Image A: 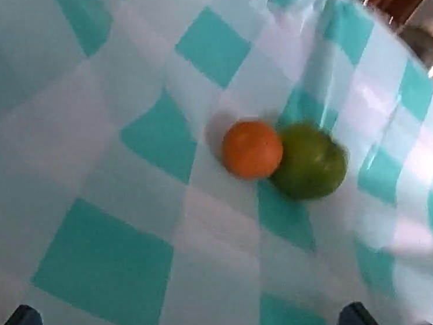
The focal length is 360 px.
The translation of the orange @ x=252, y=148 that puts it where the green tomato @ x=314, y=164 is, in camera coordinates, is 5.1 cm to the right, 0.9 cm down and 1.2 cm forward.
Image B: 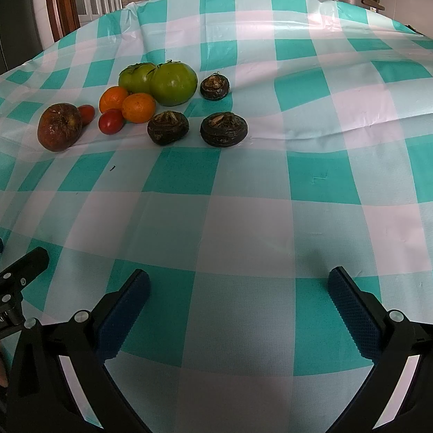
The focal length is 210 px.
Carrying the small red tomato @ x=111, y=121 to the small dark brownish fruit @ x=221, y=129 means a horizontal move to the right in the frame.
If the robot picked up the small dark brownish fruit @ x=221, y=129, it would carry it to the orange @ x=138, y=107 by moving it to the left in the frame.
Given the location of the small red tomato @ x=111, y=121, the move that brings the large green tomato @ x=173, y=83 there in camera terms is 7.1 cm to the left, 4.2 cm down and 0.7 cm back.
